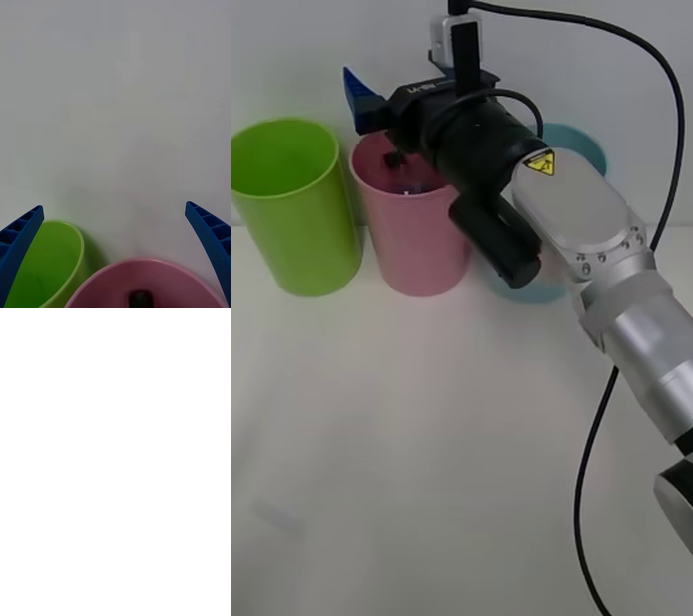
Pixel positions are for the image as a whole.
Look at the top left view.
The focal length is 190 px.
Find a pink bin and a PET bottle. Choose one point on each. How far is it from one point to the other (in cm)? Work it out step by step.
Pink bin: pixel (144, 266), depth ≈ 23.0 cm
PET bottle: pixel (141, 299), depth ≈ 23.6 cm
Offset across the image ≈ 4.6 cm
Depth offset = 23.6 - 23.0 = 0.6 cm
Distance = √(offset across the image² + depth offset²) = √(4.6² + 0.6²) = 4.6 cm
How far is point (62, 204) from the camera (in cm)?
32.6
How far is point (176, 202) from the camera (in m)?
0.20
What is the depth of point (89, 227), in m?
0.31
